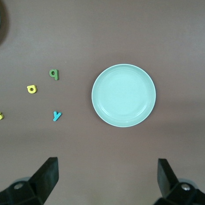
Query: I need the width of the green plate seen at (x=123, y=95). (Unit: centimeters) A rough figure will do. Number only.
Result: 20
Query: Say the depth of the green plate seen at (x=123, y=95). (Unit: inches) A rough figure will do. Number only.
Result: 21
